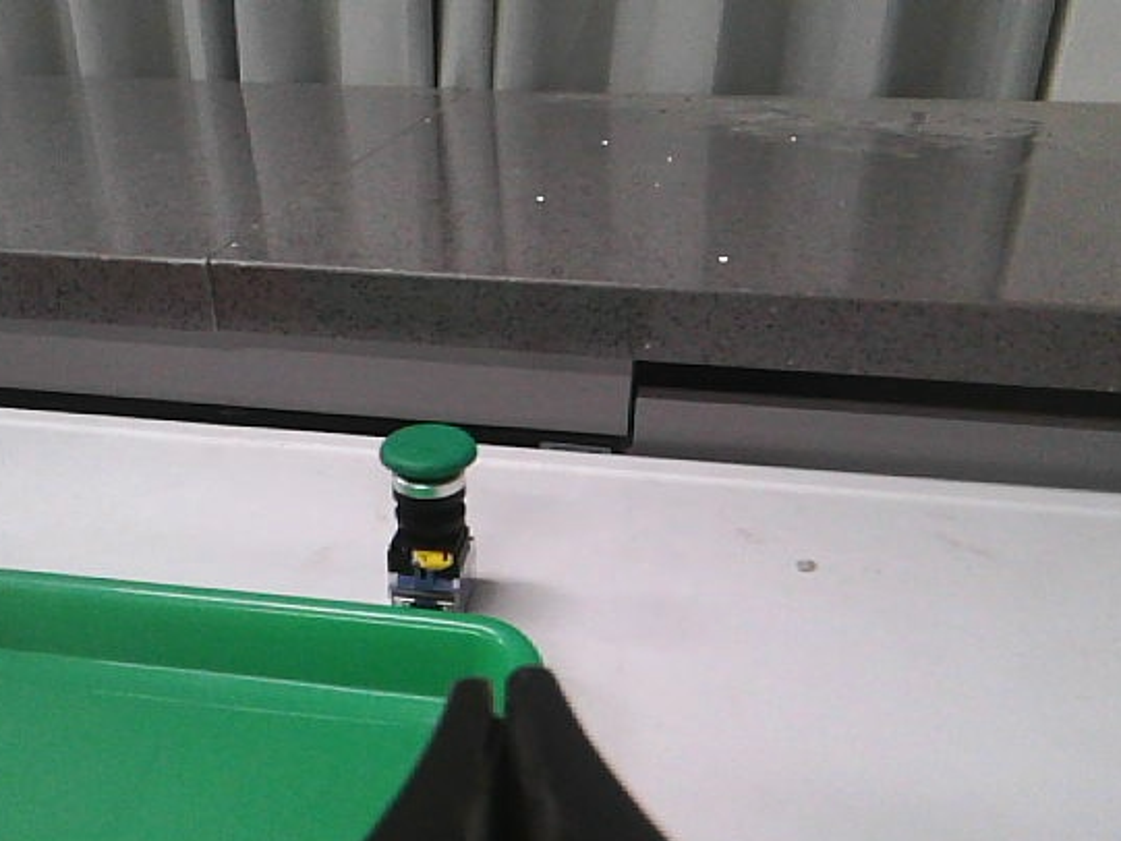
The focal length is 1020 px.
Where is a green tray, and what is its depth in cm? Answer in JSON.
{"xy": [106, 781], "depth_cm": 34.6}
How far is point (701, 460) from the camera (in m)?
0.56
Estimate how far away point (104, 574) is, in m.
0.46
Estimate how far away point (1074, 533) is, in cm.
48.2
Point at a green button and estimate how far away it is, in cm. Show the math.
Position in the image: (427, 454)
Edge pixels: (380, 453), (475, 453)
Size in pixels = 475 - 380 = 95 px
Real size ≈ 3.7 cm
Depth = focal length · real size / size in pixels = 1020 · 3.7 / 95 = 39.7 cm
